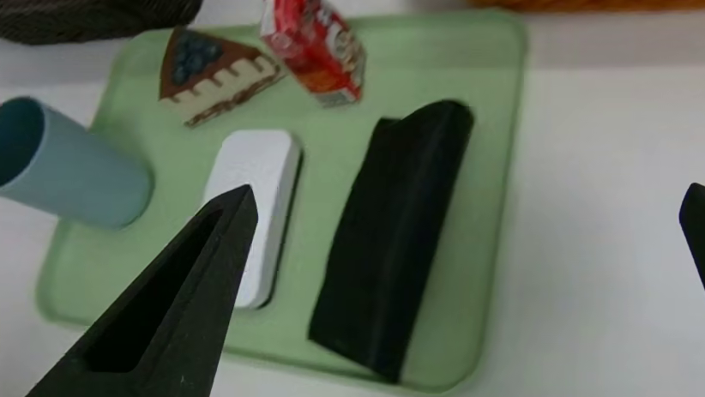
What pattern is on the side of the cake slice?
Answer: It has cream-coloured scalloped drips against brown.
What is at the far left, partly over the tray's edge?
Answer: It is a light blue cup lying on its side.
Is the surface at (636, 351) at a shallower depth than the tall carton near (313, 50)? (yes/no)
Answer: yes
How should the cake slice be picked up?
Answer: Gently, by its sides
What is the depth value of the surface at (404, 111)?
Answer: 0.405 m
